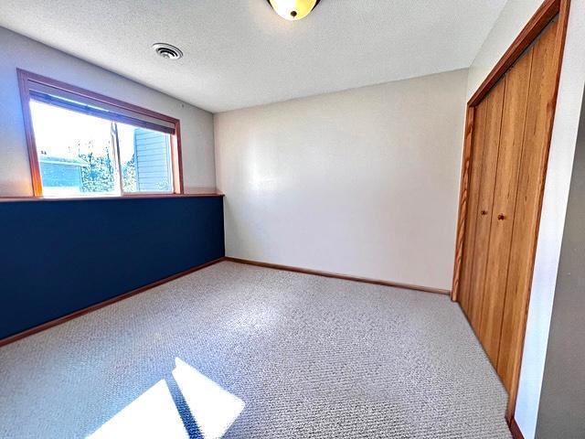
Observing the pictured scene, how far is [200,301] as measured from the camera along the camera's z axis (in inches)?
98.4

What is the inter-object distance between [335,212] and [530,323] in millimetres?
2124

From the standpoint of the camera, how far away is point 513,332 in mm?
1291

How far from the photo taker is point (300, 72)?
2404 mm

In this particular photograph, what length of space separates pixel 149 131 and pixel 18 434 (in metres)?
2.84

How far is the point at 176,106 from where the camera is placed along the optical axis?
3.14 metres

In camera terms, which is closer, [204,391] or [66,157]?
[204,391]

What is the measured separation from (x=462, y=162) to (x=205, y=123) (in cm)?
342

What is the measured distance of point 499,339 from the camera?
1.48 m

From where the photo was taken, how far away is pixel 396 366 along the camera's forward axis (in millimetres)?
1563

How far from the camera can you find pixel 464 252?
2.36m

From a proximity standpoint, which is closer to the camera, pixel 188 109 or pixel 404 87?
pixel 404 87

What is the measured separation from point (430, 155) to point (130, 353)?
3.23 metres

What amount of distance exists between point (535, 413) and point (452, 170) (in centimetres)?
209

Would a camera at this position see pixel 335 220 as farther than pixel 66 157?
Yes

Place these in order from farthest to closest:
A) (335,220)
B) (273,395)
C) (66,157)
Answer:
(335,220) > (66,157) > (273,395)

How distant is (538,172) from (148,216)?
3.31m

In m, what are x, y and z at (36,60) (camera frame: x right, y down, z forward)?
(-2.11, -1.31, 1.92)

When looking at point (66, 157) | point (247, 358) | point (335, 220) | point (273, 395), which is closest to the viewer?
point (273, 395)

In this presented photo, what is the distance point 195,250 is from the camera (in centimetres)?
343

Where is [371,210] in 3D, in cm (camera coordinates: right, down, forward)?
(96, -11, 284)

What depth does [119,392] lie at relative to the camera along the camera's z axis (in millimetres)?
1346

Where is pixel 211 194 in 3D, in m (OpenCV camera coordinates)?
(-1.27, -0.39, 3.66)
